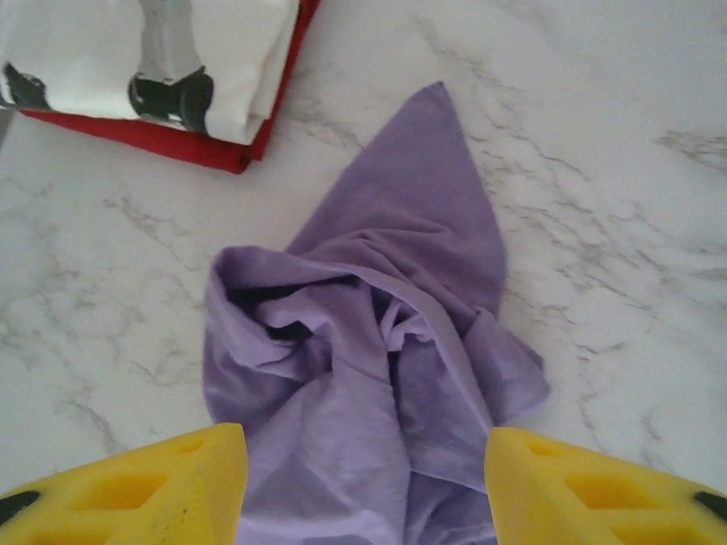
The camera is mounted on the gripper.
**Tell me whether the point at (291, 243) is closer to the camera than the point at (389, 424).**
Nope.

**How far from the point at (99, 457) is the point at (180, 49) (centimetres)?**
32.1 cm.

**At what distance from the camera does the point at (126, 231) appear (centimetres)?**
38.1 cm.

**How far is the point at (231, 262) from where the picture was taken (centimetres)?**
26.5 cm.

